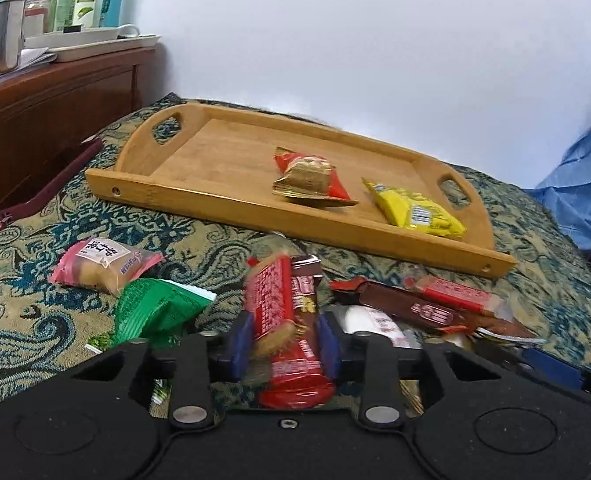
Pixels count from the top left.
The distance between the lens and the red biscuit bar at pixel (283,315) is 14 cm.
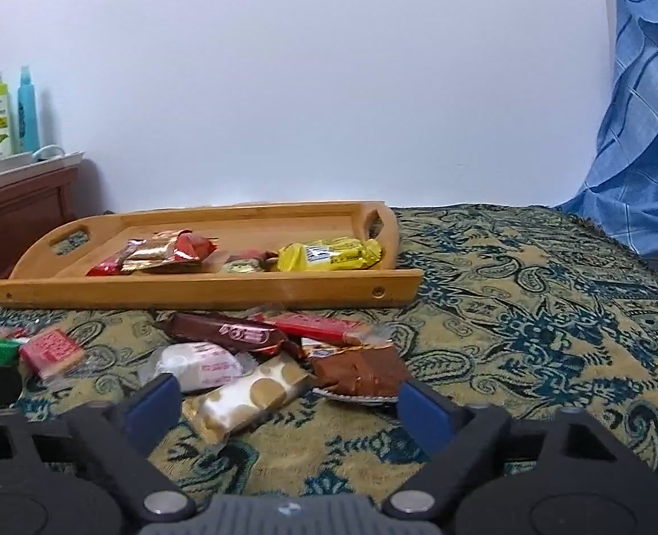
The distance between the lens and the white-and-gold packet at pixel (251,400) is 20 cm.
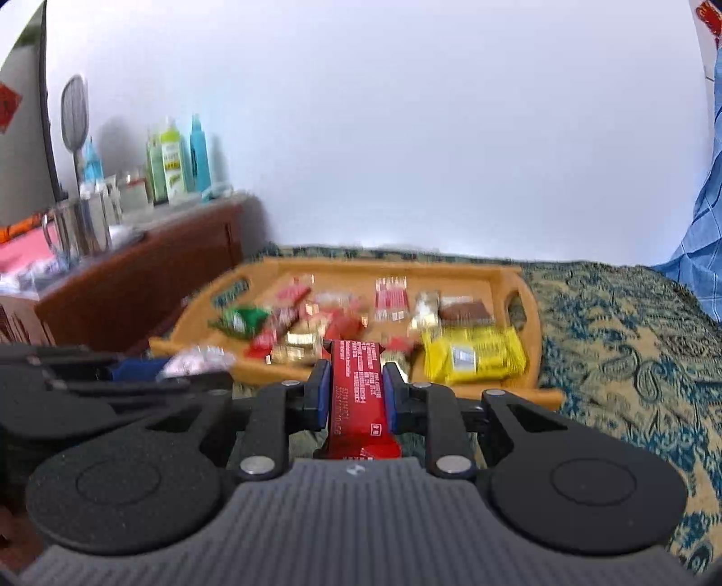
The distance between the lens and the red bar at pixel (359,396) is 12 cm.
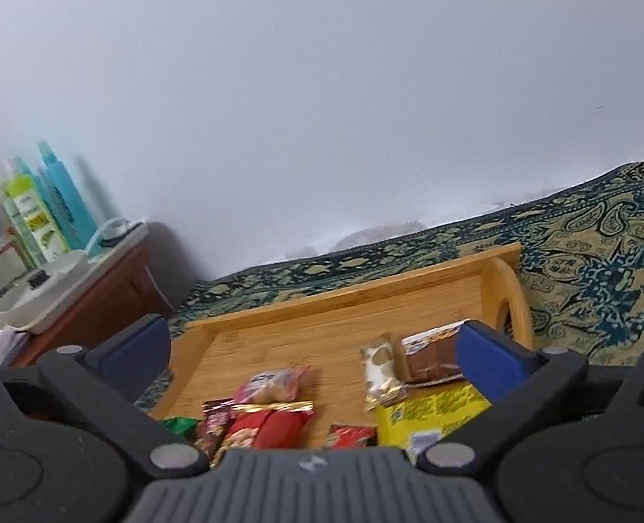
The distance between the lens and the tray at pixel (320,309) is 48 cm.
